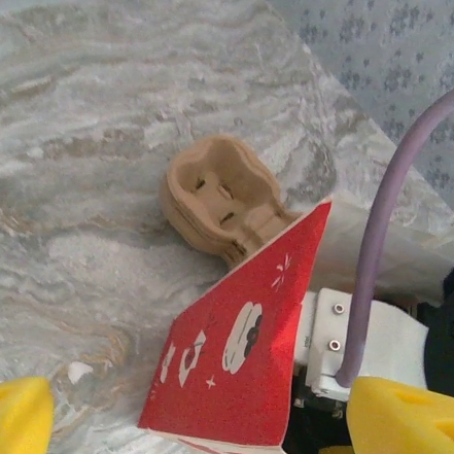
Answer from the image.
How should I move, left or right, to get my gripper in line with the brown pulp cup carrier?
right
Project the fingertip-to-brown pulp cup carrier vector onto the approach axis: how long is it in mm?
352
